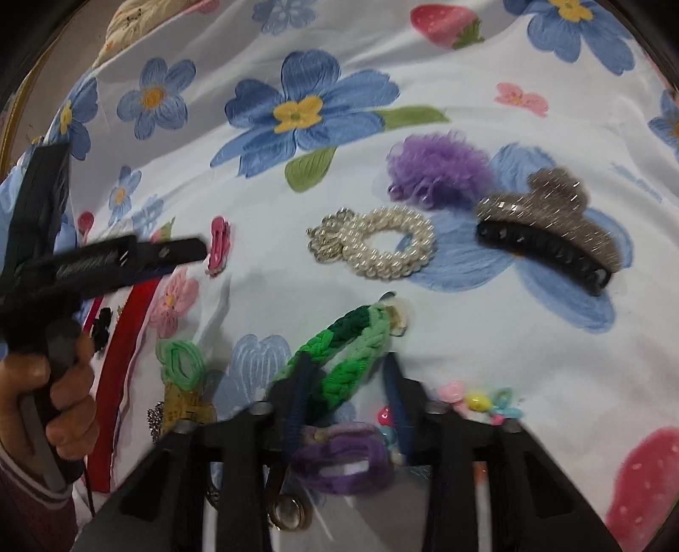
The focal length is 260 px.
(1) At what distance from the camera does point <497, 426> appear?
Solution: ~6.9 centimeters
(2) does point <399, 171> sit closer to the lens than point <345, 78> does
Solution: yes
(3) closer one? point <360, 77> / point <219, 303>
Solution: point <219, 303>
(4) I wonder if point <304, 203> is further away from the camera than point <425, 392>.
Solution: yes
